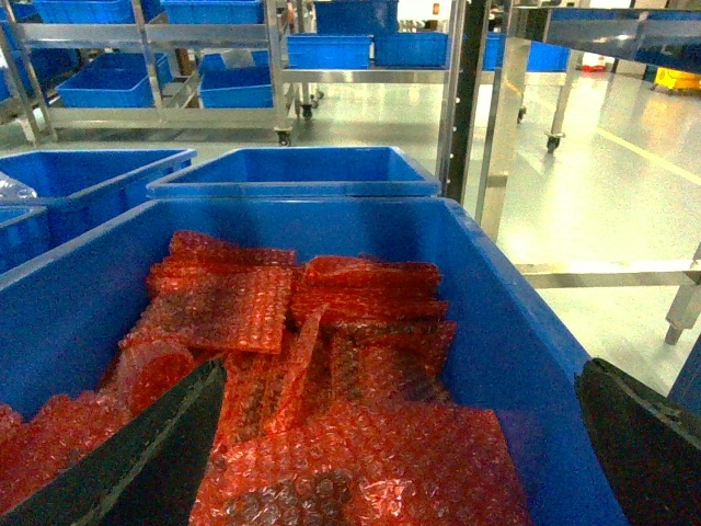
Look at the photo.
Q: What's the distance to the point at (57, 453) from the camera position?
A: 0.228 m.
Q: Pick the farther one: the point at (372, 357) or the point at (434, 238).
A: The point at (434, 238).
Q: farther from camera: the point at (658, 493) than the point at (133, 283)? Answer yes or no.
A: No.
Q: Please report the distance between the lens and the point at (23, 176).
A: 0.868 m.
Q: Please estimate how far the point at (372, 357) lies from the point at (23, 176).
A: 0.870 m.
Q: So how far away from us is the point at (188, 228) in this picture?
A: 0.506 m.
